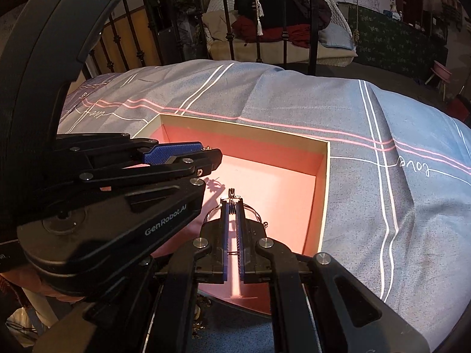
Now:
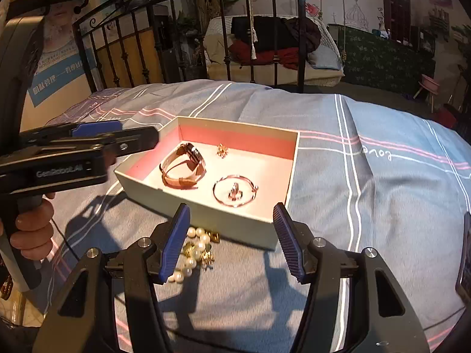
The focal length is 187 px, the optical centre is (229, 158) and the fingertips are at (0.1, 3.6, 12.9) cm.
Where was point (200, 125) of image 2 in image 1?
[189, 125]
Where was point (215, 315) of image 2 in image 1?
out of view
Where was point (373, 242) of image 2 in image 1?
[400, 294]
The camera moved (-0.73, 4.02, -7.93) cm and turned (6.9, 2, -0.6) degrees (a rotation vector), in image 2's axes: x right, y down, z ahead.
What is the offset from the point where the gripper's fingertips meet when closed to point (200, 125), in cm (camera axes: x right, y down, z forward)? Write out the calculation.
Same point in image 1: (189, 125)
Lens distortion: small
With the camera's turn undone = (189, 125) rotated by (-6.9, -2, 0.6) degrees = (183, 147)
Parallax in y = 147 - 125 = 22 px
Pixels from centre = 147 - 158 = -11 px
Depth = (focal length × move down - pixels from centre × move ahead) / parallax = (187 × 4.02 - (-11) × (-7.93)) / 22 = (751.74 - 87.23) / 22 = 664.51 / 22 = 30.2 cm
Right of the camera ≈ -4.9 cm
Down from the camera ≈ -5.5 cm
Offset = (right, down, depth) - fingertips = (-4.9, -5.5, 30.2) - (0.1, 3.6, 12.9) = (-5.0, -9.1, 17.3) cm
If I closed now, would that point be between the fingertips? no
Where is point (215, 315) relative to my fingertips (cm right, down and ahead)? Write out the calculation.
Same point in image 1: out of view, so can't triangulate
Depth by eye ≈ 11.1 cm
Right of the camera ≈ -1.2 cm
Down from the camera ≈ 12.7 cm
Offset = (right, down, depth) - fingertips = (-1.2, 12.7, 11.1) - (0.1, 3.6, 12.9) = (-1.3, 9.1, -1.8) cm
If I closed now, would that point be between the fingertips? no
